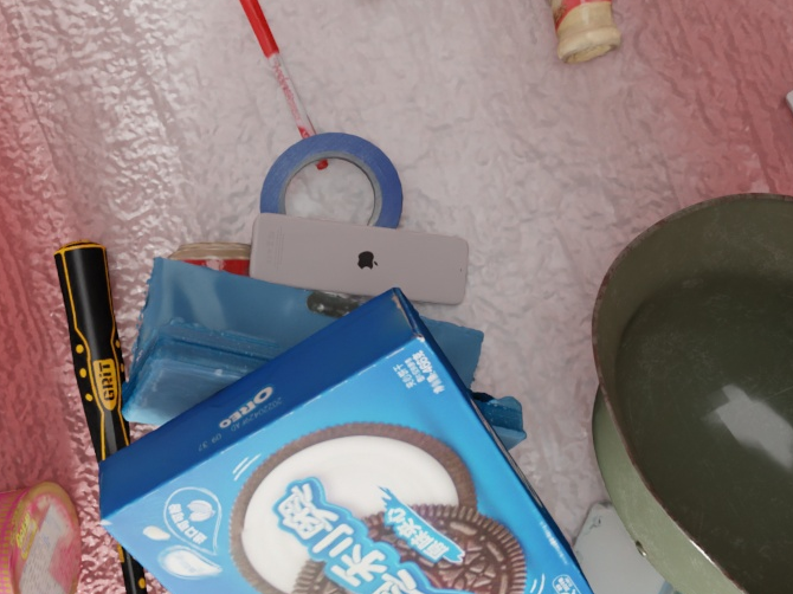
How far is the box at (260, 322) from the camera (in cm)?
66.5
